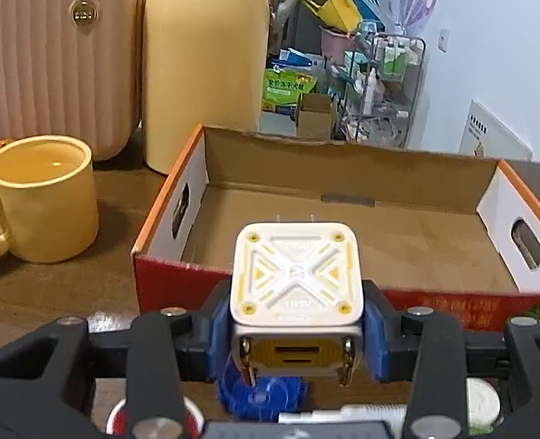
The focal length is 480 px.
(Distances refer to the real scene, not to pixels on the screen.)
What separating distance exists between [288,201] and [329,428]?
437 mm

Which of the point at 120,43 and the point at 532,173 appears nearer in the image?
the point at 120,43

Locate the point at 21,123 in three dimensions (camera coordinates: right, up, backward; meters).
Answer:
(-0.280, 0.101, -0.477)

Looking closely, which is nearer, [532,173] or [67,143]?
[67,143]

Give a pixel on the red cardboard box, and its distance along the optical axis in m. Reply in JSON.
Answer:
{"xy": [417, 240], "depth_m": 0.459}

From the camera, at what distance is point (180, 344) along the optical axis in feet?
0.346

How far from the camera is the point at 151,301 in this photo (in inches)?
11.98

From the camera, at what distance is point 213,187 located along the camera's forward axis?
50.6 centimetres

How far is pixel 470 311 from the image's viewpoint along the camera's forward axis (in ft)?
0.959

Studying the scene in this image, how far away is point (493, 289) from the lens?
39.8 centimetres

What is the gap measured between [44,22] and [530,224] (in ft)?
1.699

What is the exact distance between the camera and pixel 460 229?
0.480m

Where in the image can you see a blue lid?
(262, 394)

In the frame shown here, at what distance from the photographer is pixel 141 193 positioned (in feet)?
1.606

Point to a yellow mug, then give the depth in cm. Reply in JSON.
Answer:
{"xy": [34, 208], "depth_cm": 34.5}

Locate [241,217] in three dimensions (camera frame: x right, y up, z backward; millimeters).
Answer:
(-27, 1, -466)

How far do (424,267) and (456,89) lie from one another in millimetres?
1448

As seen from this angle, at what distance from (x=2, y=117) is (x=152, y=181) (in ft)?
0.635

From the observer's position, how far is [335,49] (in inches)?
101.43
